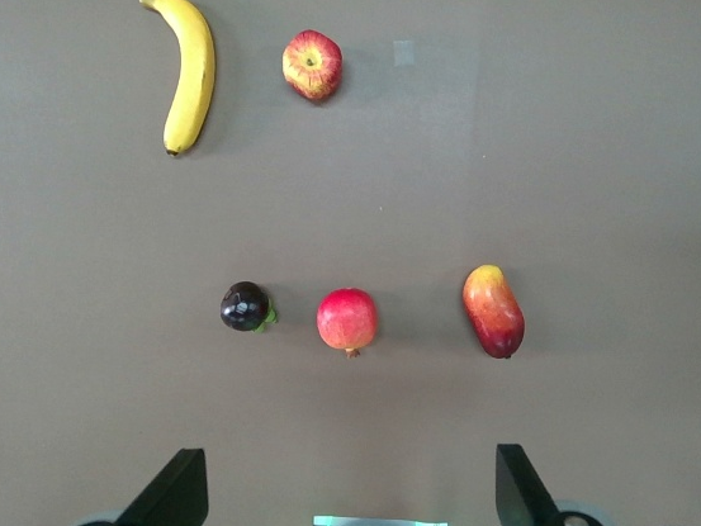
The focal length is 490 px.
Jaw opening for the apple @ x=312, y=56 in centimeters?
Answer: 7.1
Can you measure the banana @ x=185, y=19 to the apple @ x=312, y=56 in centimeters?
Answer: 16.3
